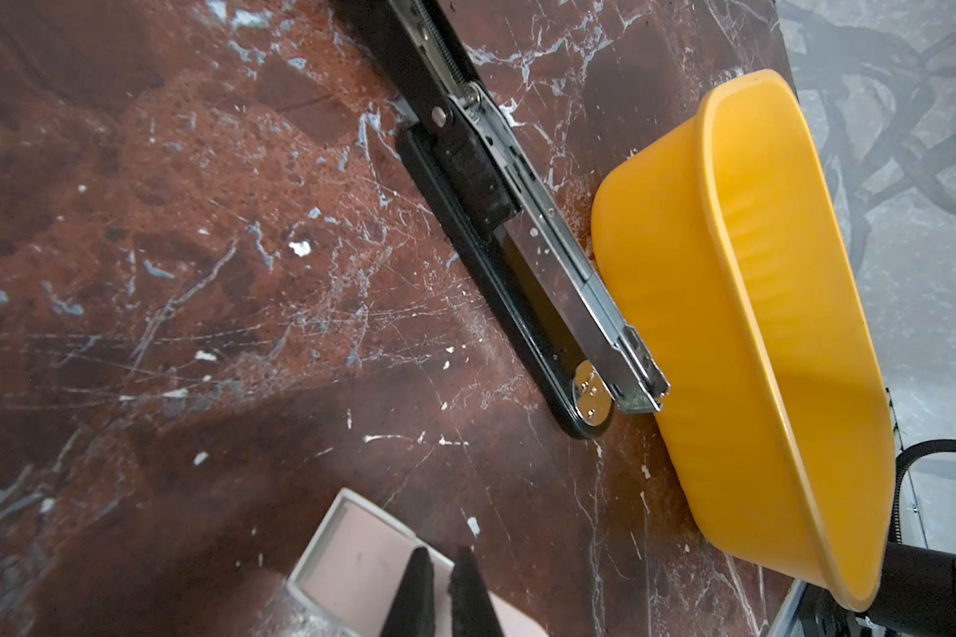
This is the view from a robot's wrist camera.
Prompt: In a 180-degree rotated copy of this photo, is the gripper to the right of the black stapler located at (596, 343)?
Response: yes

Prompt: If the image gets a direction arrow showing which way the gripper must move to reach the black stapler, does it point right or left?
Response: right

